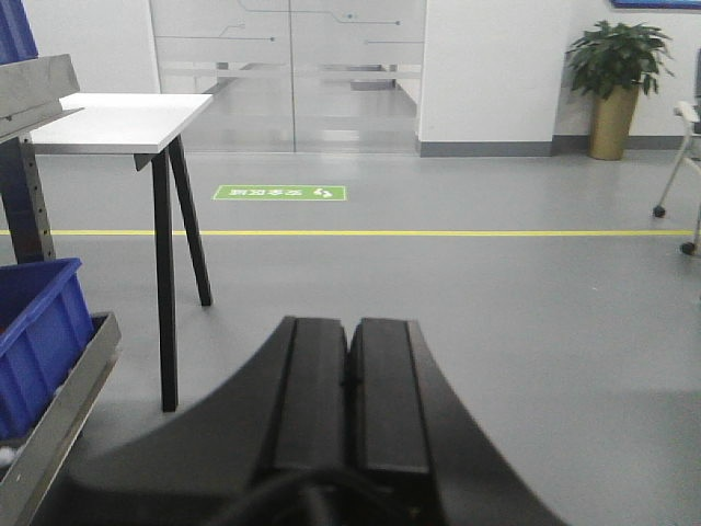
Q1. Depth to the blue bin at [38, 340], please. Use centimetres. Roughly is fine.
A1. Roughly 92 centimetres

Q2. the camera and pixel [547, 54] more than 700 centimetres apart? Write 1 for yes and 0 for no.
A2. 0

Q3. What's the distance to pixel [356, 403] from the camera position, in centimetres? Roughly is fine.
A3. Roughly 9 centimetres

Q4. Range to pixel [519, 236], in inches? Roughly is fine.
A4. Roughly 101 inches

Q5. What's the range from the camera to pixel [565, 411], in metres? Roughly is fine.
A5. Roughly 1.46 metres

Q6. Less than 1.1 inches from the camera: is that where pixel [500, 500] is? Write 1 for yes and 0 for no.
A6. 0

